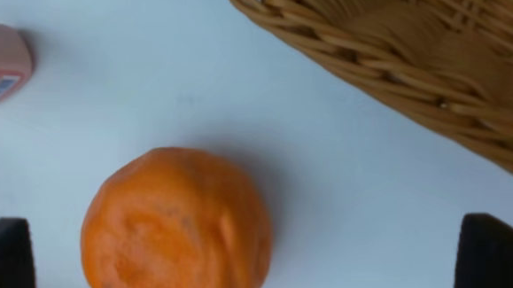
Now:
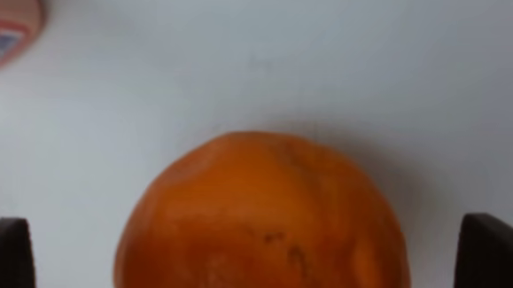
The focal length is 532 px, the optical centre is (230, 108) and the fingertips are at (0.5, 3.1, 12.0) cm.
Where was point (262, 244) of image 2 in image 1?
[166, 217]
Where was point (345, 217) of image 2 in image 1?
[216, 199]
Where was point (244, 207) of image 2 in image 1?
[157, 195]
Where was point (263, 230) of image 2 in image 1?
[167, 208]
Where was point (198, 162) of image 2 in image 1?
[132, 168]
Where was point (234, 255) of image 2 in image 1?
[150, 223]
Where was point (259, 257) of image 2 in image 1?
[164, 224]
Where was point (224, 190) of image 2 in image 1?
[145, 185]
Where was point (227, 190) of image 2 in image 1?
[147, 184]
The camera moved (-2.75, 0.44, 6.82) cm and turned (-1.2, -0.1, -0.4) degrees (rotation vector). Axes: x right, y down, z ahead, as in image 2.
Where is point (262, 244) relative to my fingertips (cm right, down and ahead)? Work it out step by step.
In image 1: (166, 217)
Lens distortion: small
Corrected for the turn = (166, 217) rotated by (1.2, 0.1, 0.4) degrees = (166, 205)
Disparity in x = 166 - 262 = -96 px
Pixels from centre = 166 - 230 = -64 px
Depth = (focal length · move right - pixels from centre · move ahead) / disparity = (532 · (-2.75) - (-64) · 6.82) / (-96) = (-1463 - (-436.48)) / (-96) = -1026.52 / (-96) = 10.7 cm
Right of the camera = (x - centre x) · depth / focal length = (262 - 230) · 10.7 / 532 = 0.6 cm
Down from the camera = (y - centre y) · depth / focal length = (244 - 108) · 10.7 / 532 = 2.7 cm
Offset = (right, down, depth) - fingertips = (0.6, 2.7, 10.7) - (0.5, 3.1, 12.0) = (0.1, -0.4, -1.3) cm
Between the fingers? yes
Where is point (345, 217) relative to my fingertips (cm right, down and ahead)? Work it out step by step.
In image 1: (216, 199)
Lens distortion: small
Corrected for the turn = (216, 199) rotated by (1.2, 0.1, 0.4) degrees = (216, 187)
Disparity in x = 216 - 345 = -129 px
Pixels from centre = 216 - 230 = -14 px
Depth = (focal length · move right - pixels from centre · move ahead) / disparity = (532 · (-2.75) - (-14) · 6.82) / (-129) = (-1463 - (-95.48)) / (-129) = -1367.52 / (-129) = 10.6 cm
Right of the camera = (x - centre x) · depth / focal length = (345 - 230) · 10.6 / 532 = 2.3 cm
Down from the camera = (y - centre y) · depth / focal length = (217 - 108) · 10.6 / 532 = 2.2 cm
Offset = (right, down, depth) - fingertips = (2.3, 2.2, 10.6) - (0.5, 3.1, 12.0) = (1.8, -0.9, -1.4) cm
Between the fingers? maybe
